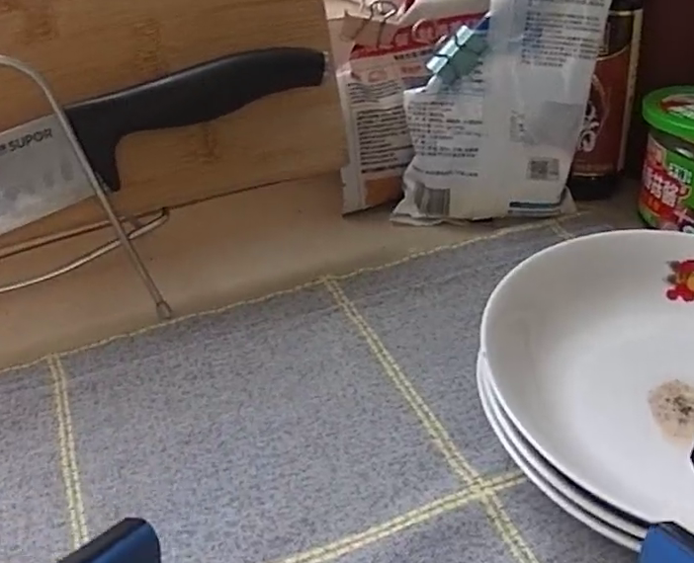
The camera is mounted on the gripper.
> The spot at (289, 23) nearer to the lens than the grey checked cloth at (252, 440)?
no
> How far does the spot at (605, 317) lie from the point of view of this shot? Report lengths in cm. Spell it out.
thirty-two centimetres
> Which is farther out, the spot at (80, 52) or the spot at (353, 527)?
the spot at (80, 52)
> how about the spot at (131, 322), is it farther than 80 centimetres from the camera
no
> How far apart, point to point, are the grey checked cloth at (252, 440) and the spot at (80, 52)? Report lengths in cm. Spell it out.
twenty-one centimetres
> Could you tell me how far apart the spot at (278, 321) and the spot at (605, 317) really are? Report lengths in cm. Spell it out.
sixteen centimetres
> In this picture, how far from the camera is the spot at (563, 84)? Report lengths in cm. Spell it out.
forty-one centimetres
> Would you say the spot at (278, 321) sits under 25 centimetres away from the camera?
no
